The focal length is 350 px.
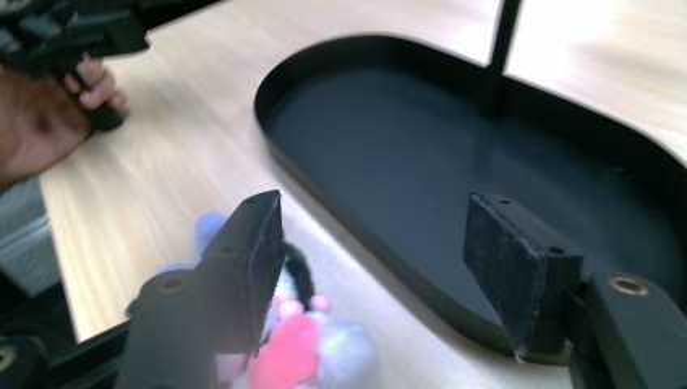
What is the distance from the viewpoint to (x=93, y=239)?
0.237 meters

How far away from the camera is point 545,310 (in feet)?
0.226

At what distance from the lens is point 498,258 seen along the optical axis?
83 mm

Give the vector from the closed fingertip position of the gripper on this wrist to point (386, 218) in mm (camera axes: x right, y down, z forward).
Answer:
(18, 8, 105)

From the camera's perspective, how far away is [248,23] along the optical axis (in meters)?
0.421

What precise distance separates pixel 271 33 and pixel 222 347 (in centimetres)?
39.1

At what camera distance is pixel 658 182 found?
192mm

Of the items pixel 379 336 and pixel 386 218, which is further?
pixel 386 218

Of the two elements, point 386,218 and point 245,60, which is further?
point 245,60

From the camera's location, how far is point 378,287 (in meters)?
0.192

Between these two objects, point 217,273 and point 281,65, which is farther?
point 281,65

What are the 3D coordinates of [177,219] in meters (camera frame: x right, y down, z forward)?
(-0.113, 0.017, 0.239)

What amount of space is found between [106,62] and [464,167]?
416mm

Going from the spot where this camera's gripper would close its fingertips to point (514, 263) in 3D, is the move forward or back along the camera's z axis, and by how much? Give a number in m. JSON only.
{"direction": "back", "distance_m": 0.036}

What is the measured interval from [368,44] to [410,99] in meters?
0.067

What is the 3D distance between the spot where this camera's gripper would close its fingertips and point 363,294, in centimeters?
9.1

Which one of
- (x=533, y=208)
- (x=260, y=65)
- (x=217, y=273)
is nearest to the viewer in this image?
(x=217, y=273)

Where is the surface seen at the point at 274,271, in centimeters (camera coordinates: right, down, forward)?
(-1.8, 2.0, 9.3)

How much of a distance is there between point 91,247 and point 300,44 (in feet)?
0.878

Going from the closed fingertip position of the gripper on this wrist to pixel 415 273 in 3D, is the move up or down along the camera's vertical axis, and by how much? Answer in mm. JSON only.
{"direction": "down", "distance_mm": 31}

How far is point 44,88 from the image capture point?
0.280 meters

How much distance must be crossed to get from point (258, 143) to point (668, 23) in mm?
384

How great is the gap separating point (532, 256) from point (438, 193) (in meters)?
0.157

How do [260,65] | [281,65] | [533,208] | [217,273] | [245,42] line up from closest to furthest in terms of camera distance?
[217,273]
[533,208]
[281,65]
[260,65]
[245,42]

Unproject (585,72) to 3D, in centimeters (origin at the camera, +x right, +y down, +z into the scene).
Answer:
(20.3, -10.2, 29.2)

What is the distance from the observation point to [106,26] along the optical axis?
8.09 inches

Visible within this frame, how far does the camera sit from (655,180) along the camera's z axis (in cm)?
19.4
